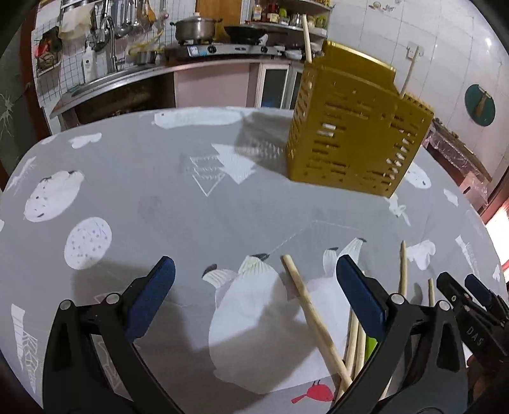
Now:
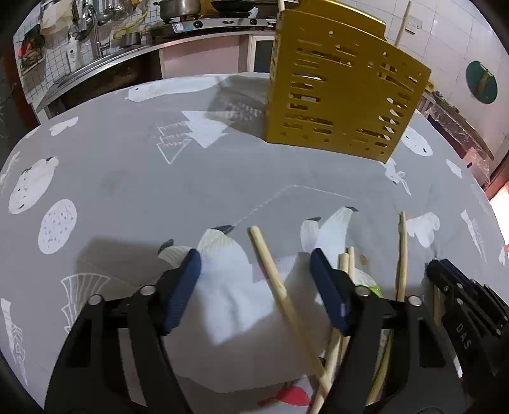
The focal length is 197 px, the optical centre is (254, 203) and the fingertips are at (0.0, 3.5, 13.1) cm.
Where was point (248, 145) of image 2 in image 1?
[276, 182]
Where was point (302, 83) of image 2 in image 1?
[325, 132]
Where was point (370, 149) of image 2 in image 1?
[377, 186]
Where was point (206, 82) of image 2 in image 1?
[231, 116]
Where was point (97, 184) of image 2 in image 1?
[132, 208]
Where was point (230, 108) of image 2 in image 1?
[255, 144]
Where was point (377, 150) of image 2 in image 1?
[382, 187]
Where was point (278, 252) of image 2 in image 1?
[306, 276]
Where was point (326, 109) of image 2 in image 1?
[343, 153]
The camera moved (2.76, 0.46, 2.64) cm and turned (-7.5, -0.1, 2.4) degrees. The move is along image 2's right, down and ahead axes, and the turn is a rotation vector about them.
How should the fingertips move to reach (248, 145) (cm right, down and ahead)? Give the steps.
In image 1: (276, 182)
Lens distortion: small
Corrected for the turn = (276, 182) rotated by (7.5, 0.1, -2.4) degrees = (275, 154)
Shift in x = 275 - 248 = 27 px
Pixels from centre = 275 - 254 = 21 px
Depth = (focal length × move right - pixels from centre × move ahead) / shift = (197 × 2.76 - 21 × 2.64) / 27 = (543.72 - 55.44) / 27 = 488.28 / 27 = 18.1 cm
Right of the camera ≈ -0.5 cm
Down from the camera ≈ -5.5 cm
Offset = (right, down, depth) - fingertips = (-0.5, -5.5, 18.1) - (0.0, 3.5, 13.1) = (-0.5, -9.0, 5.0) cm
Between the fingers? no
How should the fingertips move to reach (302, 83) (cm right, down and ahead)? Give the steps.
In image 1: (325, 132)
Lens distortion: large, but it mostly cancels out here
Corrected for the turn = (325, 132) rotated by (7.5, 0.1, -2.4) degrees = (326, 98)
Shift in x = 326 - 302 = 24 px
Pixels from centre = 326 - 254 = 72 px
Depth = (focal length × move right - pixels from centre × move ahead) / shift = (197 × 2.76 - 72 × 2.64) / 24 = (543.72 - 190.08) / 24 = 353.64 / 24 = 14.7 cm
Right of the camera ≈ 4.3 cm
Down from the camera ≈ -10.5 cm
Offset = (right, down, depth) - fingertips = (4.3, -10.5, 14.7) - (0.0, 3.5, 13.1) = (4.3, -14.0, 1.6) cm
Between the fingers? no
